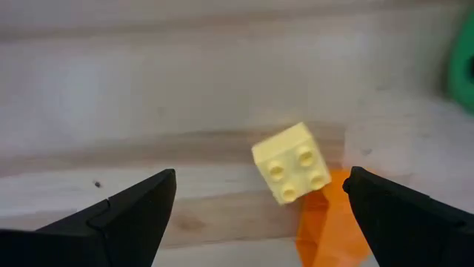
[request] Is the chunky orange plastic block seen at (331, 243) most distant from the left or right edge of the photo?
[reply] left
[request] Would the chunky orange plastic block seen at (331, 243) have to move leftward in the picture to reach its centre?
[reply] yes
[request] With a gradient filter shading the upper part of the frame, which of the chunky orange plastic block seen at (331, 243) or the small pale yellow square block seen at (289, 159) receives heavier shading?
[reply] the small pale yellow square block
